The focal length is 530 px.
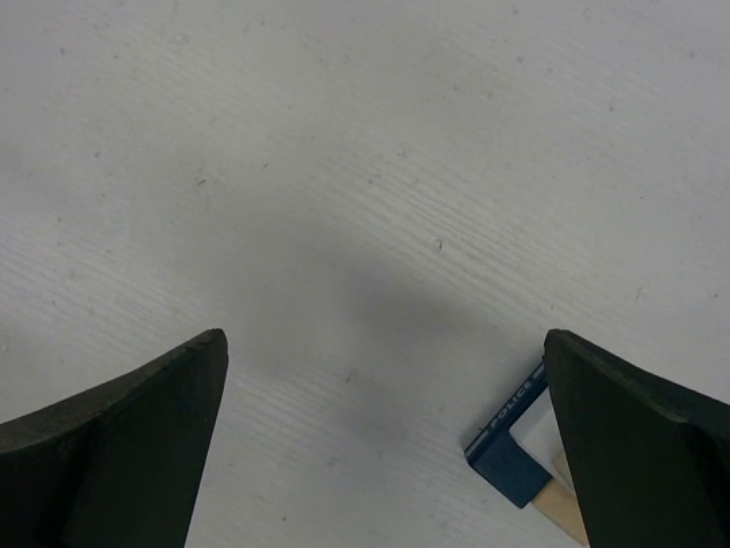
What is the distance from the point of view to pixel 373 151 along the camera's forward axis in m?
0.218

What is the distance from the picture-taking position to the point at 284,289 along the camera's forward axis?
0.726ft

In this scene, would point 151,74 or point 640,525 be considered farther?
point 151,74

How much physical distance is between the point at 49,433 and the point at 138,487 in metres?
0.025

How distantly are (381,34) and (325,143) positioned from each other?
0.050m

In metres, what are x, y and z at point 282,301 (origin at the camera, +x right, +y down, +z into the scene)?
(-0.034, 0.011, 0.221)

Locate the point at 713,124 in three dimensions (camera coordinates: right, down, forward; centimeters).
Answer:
(14.6, -6.3, 21.3)

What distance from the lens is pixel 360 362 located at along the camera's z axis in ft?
0.727

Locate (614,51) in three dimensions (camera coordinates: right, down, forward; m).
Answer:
(0.104, -0.092, 0.213)

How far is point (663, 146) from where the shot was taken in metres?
0.214

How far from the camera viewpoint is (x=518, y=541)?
0.223 m

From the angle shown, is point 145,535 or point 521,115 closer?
point 145,535

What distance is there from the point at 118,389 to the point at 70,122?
16.3 cm

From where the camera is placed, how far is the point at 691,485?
7.5 centimetres

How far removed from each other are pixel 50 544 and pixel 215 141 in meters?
0.173

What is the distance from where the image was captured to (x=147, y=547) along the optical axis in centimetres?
10.3

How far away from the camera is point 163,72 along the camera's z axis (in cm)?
21.9

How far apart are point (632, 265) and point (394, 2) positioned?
147 millimetres

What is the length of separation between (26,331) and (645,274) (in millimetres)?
259

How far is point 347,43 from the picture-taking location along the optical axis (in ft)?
0.709
